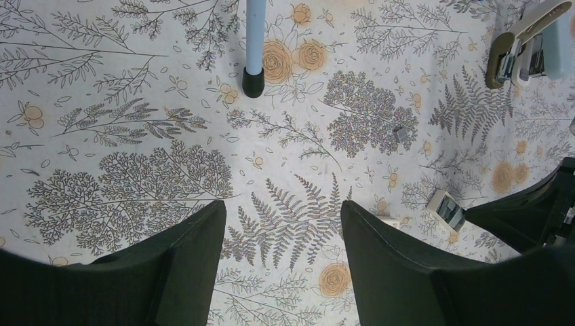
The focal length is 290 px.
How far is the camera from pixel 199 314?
0.343 ft

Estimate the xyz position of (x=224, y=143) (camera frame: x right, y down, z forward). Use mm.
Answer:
(-58, -20, 264)

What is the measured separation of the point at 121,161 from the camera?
0.770ft

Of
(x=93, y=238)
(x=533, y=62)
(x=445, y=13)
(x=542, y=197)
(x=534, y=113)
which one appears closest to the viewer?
(x=93, y=238)

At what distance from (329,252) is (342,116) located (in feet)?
0.481

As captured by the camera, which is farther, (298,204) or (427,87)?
(427,87)

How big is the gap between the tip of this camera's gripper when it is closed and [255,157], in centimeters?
13.2

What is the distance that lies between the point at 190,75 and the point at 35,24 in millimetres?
108

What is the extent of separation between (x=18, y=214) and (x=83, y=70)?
117 millimetres

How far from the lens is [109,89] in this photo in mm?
227

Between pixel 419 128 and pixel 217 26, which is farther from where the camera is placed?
pixel 419 128

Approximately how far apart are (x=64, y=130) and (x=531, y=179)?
58.5 cm

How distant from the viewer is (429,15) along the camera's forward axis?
335mm

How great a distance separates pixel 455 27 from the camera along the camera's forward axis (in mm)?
351

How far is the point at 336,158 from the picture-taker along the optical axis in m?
0.308

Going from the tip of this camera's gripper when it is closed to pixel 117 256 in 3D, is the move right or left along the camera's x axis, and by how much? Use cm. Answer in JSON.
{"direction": "left", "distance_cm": 4.3}

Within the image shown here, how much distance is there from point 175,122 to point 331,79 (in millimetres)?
158

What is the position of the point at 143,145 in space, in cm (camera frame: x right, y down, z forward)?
(-12.0, -1.7, 23.9)

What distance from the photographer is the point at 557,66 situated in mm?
349

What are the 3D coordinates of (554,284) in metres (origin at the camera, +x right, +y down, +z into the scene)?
(0.033, 0.015, 0.036)

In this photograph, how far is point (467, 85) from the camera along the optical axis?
1.210 feet

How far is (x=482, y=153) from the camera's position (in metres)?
0.392

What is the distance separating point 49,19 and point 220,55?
0.122m

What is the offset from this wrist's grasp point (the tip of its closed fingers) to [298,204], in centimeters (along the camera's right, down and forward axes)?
(1.1, 2.0, 14.8)

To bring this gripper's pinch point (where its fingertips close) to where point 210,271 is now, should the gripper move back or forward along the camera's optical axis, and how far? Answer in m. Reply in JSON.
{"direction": "back", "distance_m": 0.030}

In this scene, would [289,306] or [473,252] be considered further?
[473,252]

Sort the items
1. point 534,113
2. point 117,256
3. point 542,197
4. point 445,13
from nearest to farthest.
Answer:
1. point 117,256
2. point 542,197
3. point 445,13
4. point 534,113
